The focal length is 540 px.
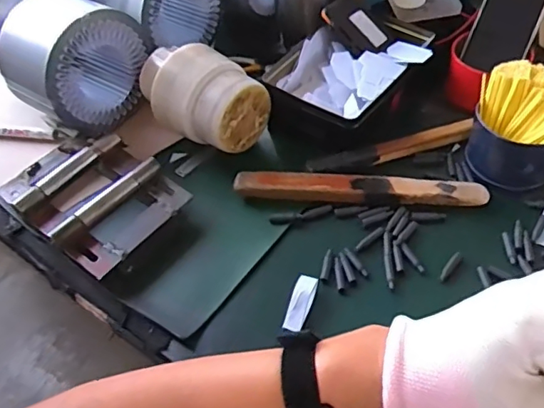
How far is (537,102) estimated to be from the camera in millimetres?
559

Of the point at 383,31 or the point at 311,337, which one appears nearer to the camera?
the point at 311,337

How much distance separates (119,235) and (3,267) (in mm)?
1128

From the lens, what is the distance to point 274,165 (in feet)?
2.25

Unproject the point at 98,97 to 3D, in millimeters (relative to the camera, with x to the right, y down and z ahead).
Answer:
(-220, -138, 696)

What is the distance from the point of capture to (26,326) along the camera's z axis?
1551 mm

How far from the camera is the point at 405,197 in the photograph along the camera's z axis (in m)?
0.59

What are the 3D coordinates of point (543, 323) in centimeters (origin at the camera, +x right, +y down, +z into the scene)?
(13.6, 6.0, 26.4)

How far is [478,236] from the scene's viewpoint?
566mm

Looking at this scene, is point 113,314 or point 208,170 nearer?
point 113,314

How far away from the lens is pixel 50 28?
692 millimetres

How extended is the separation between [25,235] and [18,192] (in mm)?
51

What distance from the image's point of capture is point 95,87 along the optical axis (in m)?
0.69

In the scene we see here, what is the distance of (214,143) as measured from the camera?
63.3cm

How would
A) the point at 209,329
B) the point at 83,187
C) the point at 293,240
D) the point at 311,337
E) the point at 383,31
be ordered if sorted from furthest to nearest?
the point at 383,31
the point at 83,187
the point at 293,240
the point at 209,329
the point at 311,337

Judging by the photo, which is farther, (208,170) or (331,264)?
(208,170)

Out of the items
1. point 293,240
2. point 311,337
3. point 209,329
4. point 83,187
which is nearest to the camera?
point 311,337

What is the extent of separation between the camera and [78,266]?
0.56m

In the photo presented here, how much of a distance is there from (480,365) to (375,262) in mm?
279

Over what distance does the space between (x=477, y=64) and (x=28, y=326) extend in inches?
54.53

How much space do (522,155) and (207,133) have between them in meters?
0.36

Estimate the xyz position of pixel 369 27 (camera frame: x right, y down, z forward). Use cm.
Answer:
(13.4, -24.1, 71.4)

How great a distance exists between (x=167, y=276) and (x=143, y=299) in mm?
35
